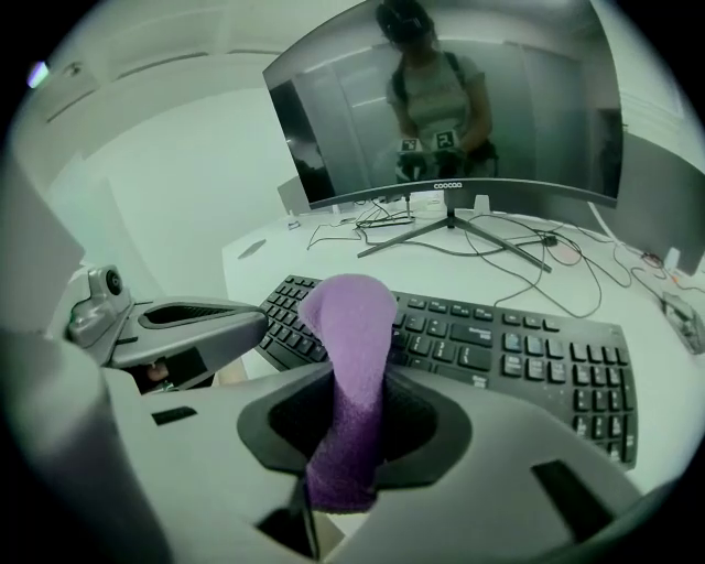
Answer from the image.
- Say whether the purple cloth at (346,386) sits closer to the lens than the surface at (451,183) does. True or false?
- True.
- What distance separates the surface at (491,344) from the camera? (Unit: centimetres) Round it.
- About 10 centimetres.
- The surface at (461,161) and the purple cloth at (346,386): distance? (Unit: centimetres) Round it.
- About 30 centimetres.
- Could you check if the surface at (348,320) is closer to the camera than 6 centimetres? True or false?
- False.
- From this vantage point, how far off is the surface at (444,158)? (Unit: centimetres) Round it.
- About 20 centimetres.
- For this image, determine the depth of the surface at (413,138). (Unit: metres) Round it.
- About 0.20 metres.
